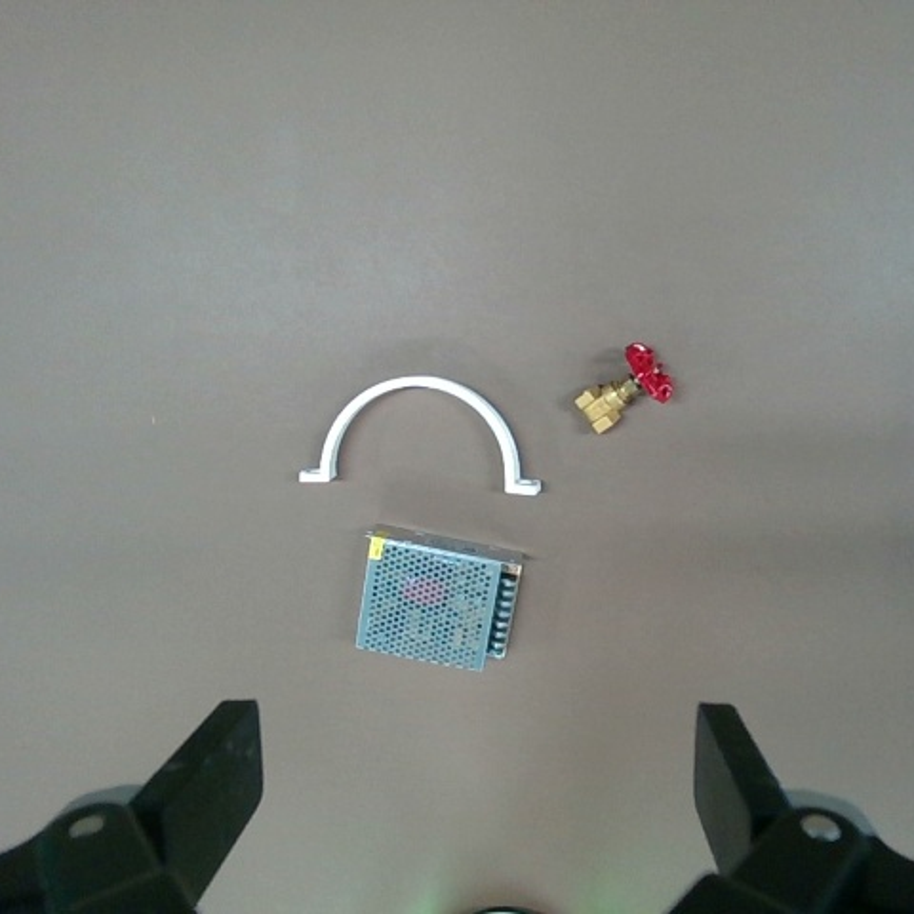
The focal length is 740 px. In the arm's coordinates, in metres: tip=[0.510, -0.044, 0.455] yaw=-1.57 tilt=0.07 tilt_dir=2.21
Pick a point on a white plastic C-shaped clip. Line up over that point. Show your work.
White plastic C-shaped clip: pixel (520, 486)
Spot straight below the gripper: (543, 467)
Offset right in the picture: about -0.018 m
Offset up in the picture: about -0.012 m
Picture right, in the arm's axes = (cos(yaw), sin(yaw)) = (cos(-1.57), sin(-1.57)) = (0.001, -1.000)
Picture up, in the arm's axes = (-sin(yaw), cos(yaw)) = (1.000, 0.001)
Move = offset right * picture right + offset up * picture up = -0.018 * (0.001, -1.000) + (-0.012) * (1.000, 0.001) = (-0.012, 0.018) m
New position = tip + move = (0.510, -0.044) + (-0.012, 0.018) = (0.498, -0.026) m
Length of the move = sqrt((-0.012)^2 + 0.018^2) = 0.022 m
Lined up before the move (within 0.02 m)? 0.022 >= 0.02, so no
